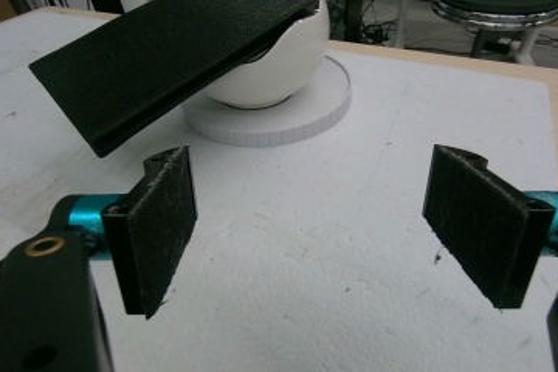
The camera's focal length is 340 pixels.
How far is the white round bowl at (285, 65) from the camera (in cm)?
27.8
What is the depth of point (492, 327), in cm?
17.0
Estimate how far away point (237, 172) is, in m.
0.264
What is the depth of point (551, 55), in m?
1.694
